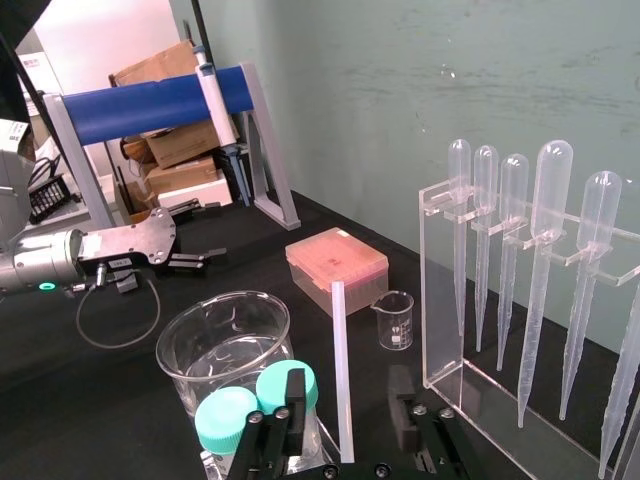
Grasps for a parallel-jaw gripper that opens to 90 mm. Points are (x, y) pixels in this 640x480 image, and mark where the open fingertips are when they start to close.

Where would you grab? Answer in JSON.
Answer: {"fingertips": [[363, 326], [424, 323]]}

